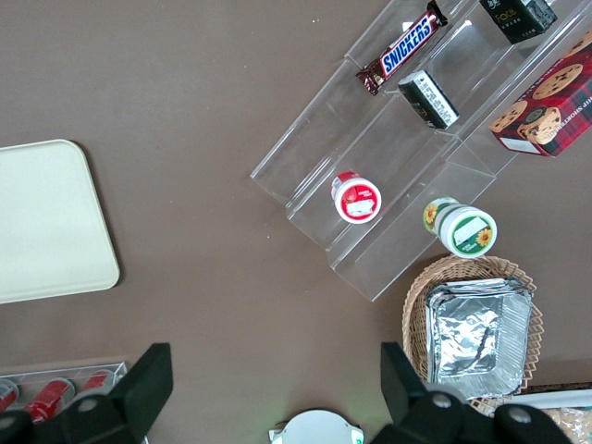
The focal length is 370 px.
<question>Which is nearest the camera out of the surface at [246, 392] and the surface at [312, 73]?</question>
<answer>the surface at [312, 73]</answer>
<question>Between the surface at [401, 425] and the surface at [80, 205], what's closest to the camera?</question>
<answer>the surface at [401, 425]</answer>
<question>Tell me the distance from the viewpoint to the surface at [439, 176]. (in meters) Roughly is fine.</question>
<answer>around 0.54 m</answer>
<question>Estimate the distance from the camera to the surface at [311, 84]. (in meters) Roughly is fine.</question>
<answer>around 0.56 m</answer>
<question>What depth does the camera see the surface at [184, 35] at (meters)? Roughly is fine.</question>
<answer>around 0.53 m</answer>
